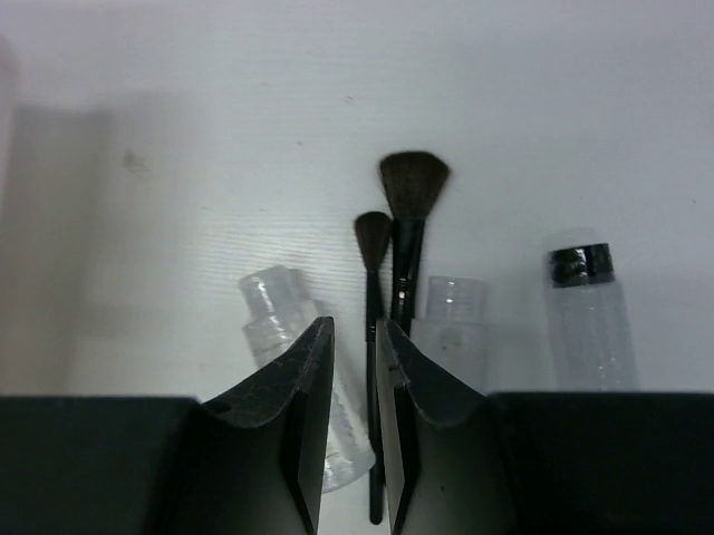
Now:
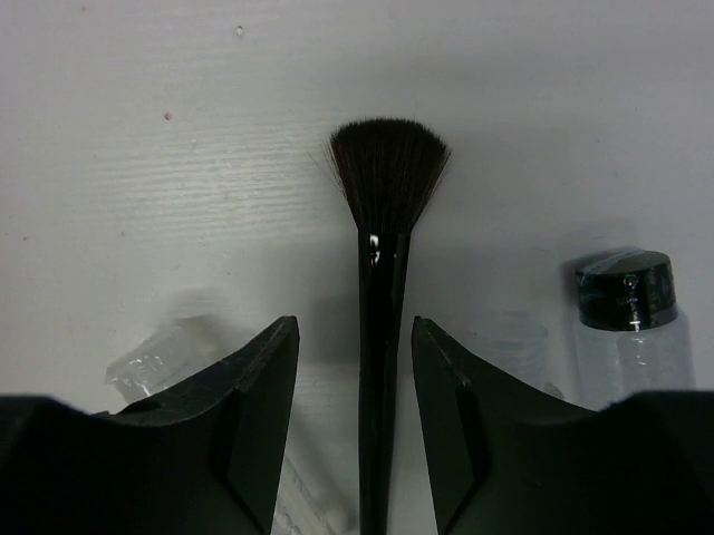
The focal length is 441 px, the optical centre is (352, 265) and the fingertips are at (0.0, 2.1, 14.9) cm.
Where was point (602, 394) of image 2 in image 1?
[562, 331]
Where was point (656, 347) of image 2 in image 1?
[600, 297]
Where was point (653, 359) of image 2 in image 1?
[597, 305]
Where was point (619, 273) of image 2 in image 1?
[572, 248]
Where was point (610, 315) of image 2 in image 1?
[567, 275]
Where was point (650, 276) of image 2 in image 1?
[592, 250]
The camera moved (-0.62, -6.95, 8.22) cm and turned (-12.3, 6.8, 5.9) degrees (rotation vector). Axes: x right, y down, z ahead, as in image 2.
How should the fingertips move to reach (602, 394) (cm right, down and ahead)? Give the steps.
Match in image 1: (562, 331)
Lens distortion: small
Without the rotation = (562, 331) rotated by (12.3, -6.8, -5.9) degrees = (501, 217)
Shift in y = 217 − 394 = -177 px
Pixels from centre = 217 − 265 = -48 px
Depth = (focal length × move down − pixels from centre × move ahead) / shift = (441 × (-6.95) − (-48) × 8.22) / (-177) = (-3064.95 − (-394.56)) / (-177) = -2670.39 / (-177) = 15.1 cm
Right of the camera = (x − centre x) × depth / focal length = (602 − 352) × 15.1 / 441 = 8.6 cm
Down from the camera = (y − centre y) × depth / focal length = (394 − 265) × 15.1 / 441 = 4.4 cm
Offset = (right, down, depth) − fingertips = (8.6, 4.4, 15.1) − (0.0, 2.1, 14.9) = (8.6, 2.3, 0.2) cm
Between the fingers? no
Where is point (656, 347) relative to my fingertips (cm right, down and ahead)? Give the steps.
Match in image 1: (600, 297)
Lens distortion: small
Without the rotation = (600, 297) rotated by (12.3, -6.8, -5.9) degrees = (535, 181)
Shift in y = 181 − 347 = -166 px
Pixels from centre = 181 − 265 = -84 px
Depth = (focal length × move down − pixels from centre × move ahead) / shift = (441 × (-6.95) − (-84) × 8.22) / (-166) = (-3064.95 − (-690.48)) / (-166) = -2374.47 / (-166) = 14.3 cm
Right of the camera = (x − centre x) × depth / focal length = (656 − 352) × 14.3 / 441 = 9.9 cm
Down from the camera = (y − centre y) × depth / focal length = (347 − 265) × 14.3 / 441 = 2.7 cm
Offset = (right, down, depth) − fingertips = (9.9, 2.7, 14.3) − (0.0, 2.1, 14.9) = (9.9, 0.6, -0.6) cm
Between the fingers? no
